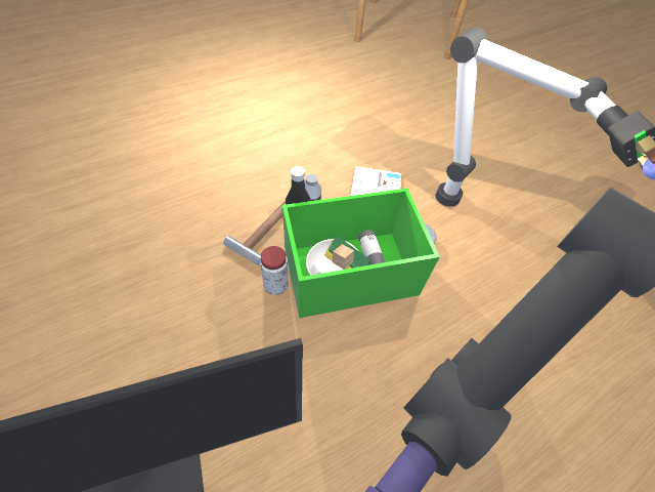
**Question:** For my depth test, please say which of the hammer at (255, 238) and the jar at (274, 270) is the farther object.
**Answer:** The hammer.

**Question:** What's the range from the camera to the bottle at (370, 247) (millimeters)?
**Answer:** 947 mm.

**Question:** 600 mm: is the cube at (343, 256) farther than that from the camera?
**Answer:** Yes.

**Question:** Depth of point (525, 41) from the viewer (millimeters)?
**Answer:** 1723 mm.

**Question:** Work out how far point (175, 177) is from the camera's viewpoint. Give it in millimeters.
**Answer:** 1132 mm.

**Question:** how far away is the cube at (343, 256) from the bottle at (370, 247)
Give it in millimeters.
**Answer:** 148 mm.

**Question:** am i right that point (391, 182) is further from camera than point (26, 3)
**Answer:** No.

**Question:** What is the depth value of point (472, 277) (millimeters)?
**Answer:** 993 mm.

